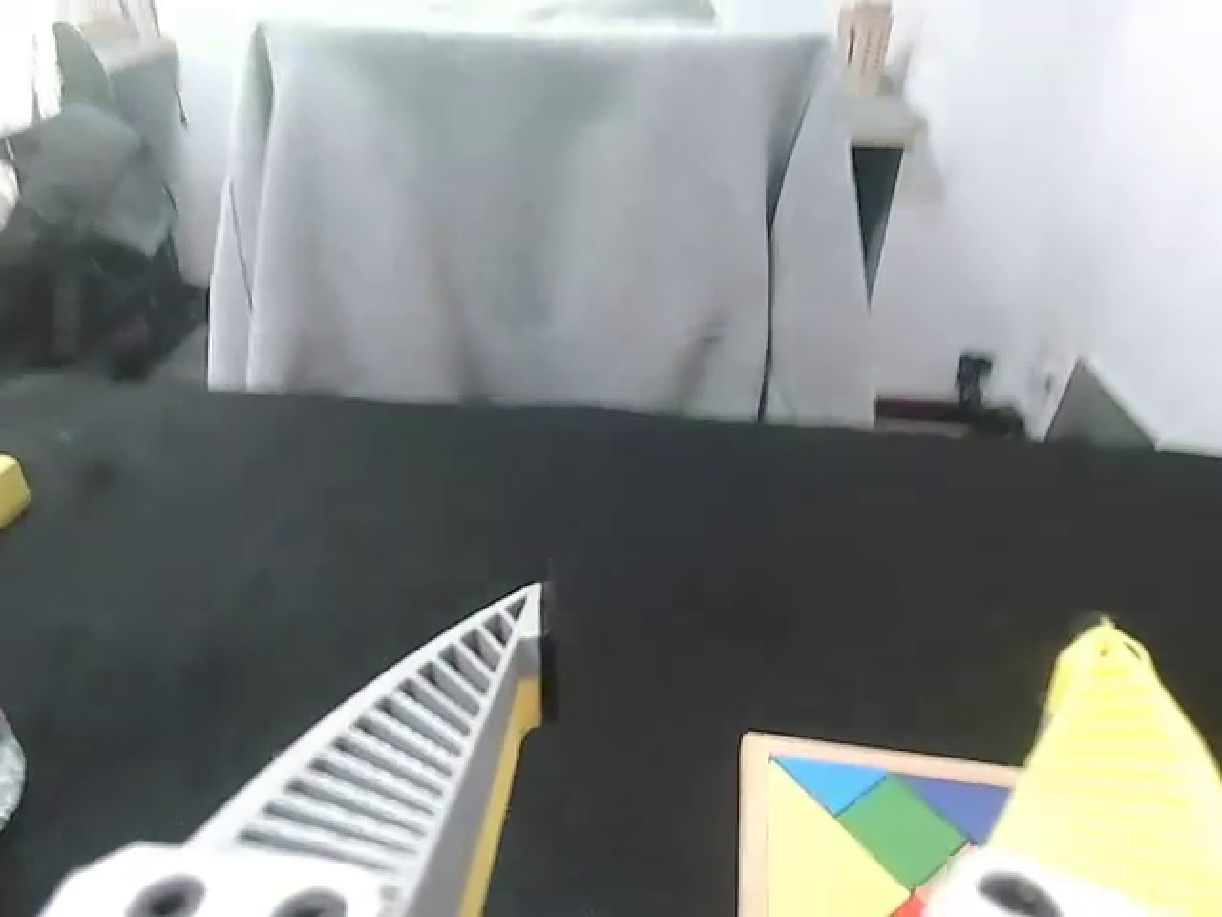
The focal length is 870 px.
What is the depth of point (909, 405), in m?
2.179
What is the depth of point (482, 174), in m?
0.665
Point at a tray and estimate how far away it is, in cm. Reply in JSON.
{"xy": [753, 818], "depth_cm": 34.6}
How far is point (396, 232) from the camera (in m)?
0.686
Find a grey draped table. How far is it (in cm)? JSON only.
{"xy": [514, 209], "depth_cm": 67.2}
